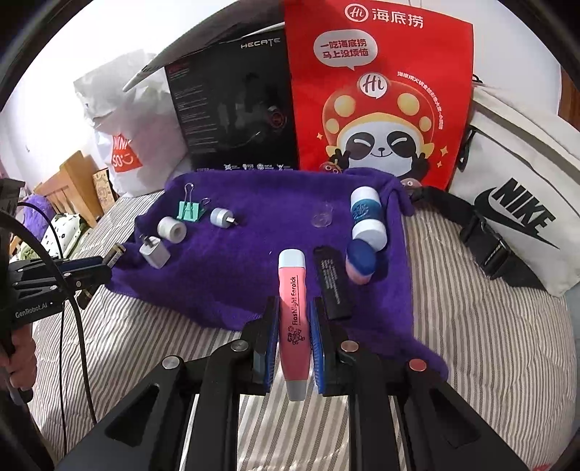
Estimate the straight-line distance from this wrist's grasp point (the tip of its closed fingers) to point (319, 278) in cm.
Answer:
8.0

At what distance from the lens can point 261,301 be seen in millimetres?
203

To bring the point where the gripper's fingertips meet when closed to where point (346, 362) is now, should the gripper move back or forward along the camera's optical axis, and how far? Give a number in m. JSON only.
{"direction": "back", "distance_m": 0.056}

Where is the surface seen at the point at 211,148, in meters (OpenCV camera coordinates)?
(-0.144, -0.169, 0.339)

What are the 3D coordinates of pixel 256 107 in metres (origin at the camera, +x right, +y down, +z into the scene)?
(-0.055, -0.198, 0.272)

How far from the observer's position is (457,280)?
19.6 cm

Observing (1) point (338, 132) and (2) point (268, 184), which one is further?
(2) point (268, 184)

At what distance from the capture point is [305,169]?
31.7 cm

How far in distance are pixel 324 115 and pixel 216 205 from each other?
0.648ft

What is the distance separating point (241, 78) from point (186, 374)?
0.331 metres

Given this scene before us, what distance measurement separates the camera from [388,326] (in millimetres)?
146

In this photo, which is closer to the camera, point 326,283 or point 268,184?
point 326,283

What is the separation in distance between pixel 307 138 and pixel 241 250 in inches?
6.82

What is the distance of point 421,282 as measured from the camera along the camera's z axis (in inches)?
7.94

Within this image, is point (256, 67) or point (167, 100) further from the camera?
point (167, 100)

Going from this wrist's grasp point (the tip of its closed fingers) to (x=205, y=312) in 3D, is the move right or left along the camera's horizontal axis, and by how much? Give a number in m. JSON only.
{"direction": "left", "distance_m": 0.075}

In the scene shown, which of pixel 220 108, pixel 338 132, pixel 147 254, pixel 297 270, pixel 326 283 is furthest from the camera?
pixel 220 108

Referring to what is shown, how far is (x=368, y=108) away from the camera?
0.730ft

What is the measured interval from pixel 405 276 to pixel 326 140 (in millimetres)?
200

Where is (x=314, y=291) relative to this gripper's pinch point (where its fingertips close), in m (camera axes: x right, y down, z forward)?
(0.017, 0.006, 0.076)

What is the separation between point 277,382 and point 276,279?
3.89 inches

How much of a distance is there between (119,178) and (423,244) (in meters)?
0.534

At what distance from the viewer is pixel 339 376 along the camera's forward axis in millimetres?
68

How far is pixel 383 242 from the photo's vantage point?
0.694ft

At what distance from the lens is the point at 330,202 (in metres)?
0.286

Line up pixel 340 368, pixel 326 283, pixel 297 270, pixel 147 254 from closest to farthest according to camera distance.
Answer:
pixel 340 368 < pixel 297 270 < pixel 326 283 < pixel 147 254

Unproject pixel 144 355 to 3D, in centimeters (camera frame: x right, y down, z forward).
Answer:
(-15.5, 11.3, 17.1)
